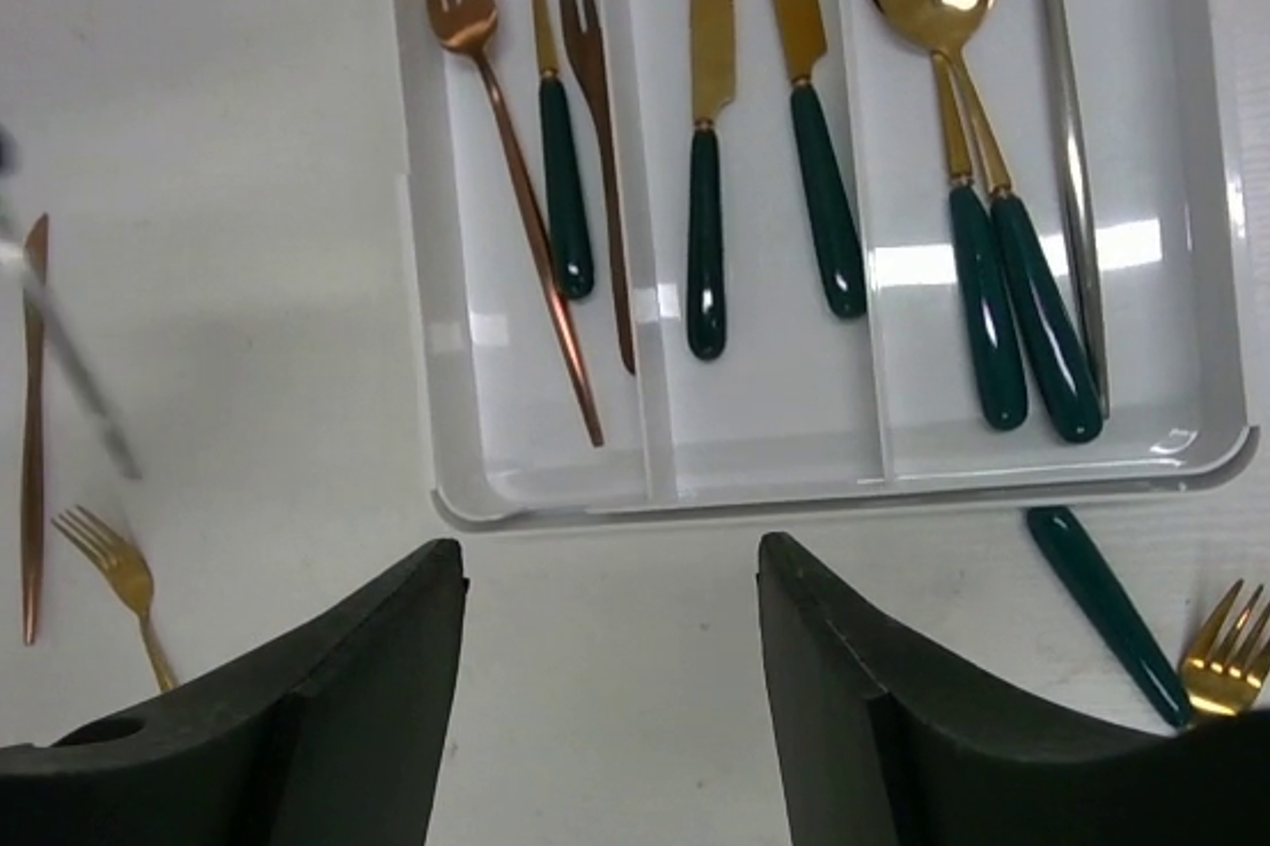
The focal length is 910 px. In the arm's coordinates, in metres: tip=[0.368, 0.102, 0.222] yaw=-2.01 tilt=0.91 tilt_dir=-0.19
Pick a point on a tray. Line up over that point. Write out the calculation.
Tray: pixel (821, 489)
Spot straight below the gripper: (789, 487)
Gap right in the image ≈ 0.011 m
Gap up in the image ≈ 0.000 m
Image right, in the arm's axes = (cos(yaw), sin(yaw)) = (cos(-2.01), sin(-2.01)) = (-0.425, -0.905)
Image up, in the arm's axes = (-sin(yaw), cos(yaw)) = (0.905, -0.425)
Move = gap right · image right + gap up · image up = 0.011 · (-0.425, -0.905) + 0.000 · (0.905, -0.425) = (-0.005, -0.010) m
New position = tip + move = (0.368, 0.102) + (-0.005, -0.010) = (0.363, 0.092) m
Distance to move = √((-0.005)² + (-0.010)²) = 0.011 m
Lined up to begin with (within 0.02 m)? 0.011 < 0.02, so yes
